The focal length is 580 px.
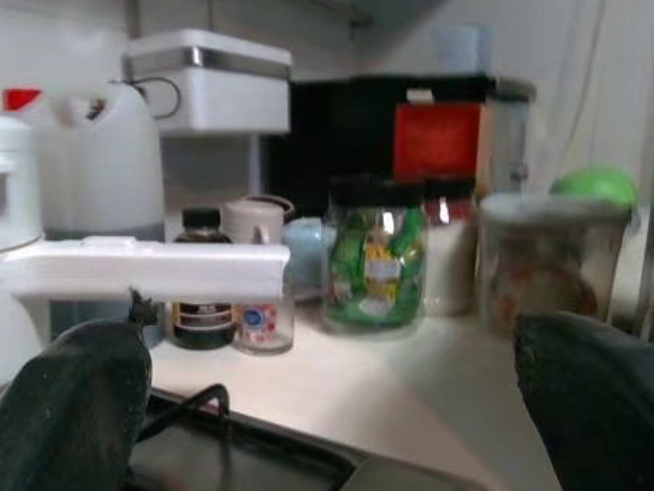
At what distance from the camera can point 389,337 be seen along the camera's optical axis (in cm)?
59.5

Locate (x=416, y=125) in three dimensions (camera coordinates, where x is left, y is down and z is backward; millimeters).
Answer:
(-115, -155, -765)

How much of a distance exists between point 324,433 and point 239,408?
7.5 cm

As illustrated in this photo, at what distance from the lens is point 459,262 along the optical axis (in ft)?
2.148

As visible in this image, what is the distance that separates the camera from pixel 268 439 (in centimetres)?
37.2

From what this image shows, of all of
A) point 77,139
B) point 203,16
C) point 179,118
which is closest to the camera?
point 77,139

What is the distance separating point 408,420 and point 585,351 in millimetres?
363

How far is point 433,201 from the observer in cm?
65.3

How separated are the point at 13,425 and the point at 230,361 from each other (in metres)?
0.478

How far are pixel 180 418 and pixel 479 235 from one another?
387 millimetres

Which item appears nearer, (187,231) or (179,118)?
(187,231)

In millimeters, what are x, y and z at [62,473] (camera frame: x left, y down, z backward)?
(28, 25, -59)

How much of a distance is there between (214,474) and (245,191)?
66.1 cm

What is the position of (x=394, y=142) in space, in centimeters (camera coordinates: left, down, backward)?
(-9.2, -14.2, -81.5)

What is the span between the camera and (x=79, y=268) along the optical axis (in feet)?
1.134

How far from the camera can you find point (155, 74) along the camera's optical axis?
0.691m

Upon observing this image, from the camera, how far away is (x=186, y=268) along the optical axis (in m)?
0.348

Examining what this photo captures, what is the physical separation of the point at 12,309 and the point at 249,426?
0.554 ft

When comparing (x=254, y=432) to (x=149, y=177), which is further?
(x=149, y=177)

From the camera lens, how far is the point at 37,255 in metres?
0.341

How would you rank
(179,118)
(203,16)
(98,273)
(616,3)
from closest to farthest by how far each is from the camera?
(98,273) < (179,118) < (203,16) < (616,3)

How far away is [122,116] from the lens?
19.40 inches
